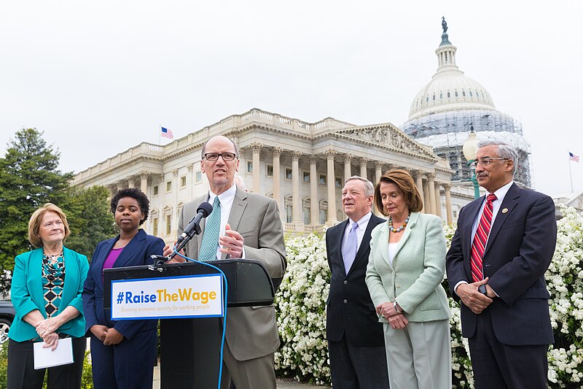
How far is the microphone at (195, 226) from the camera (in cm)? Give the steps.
Edge pixels: (209, 203), (178, 251)
True size across the line of sight ~ 35.4 cm
Size in pixels = sqrt((209 - 178)**2 + (251 - 203)**2) = 57 px
Focal length ~ 520 px
Distance from the camera = focal length * true size / size in pixels = 520 * 35.4 / 57 = 322.9 cm
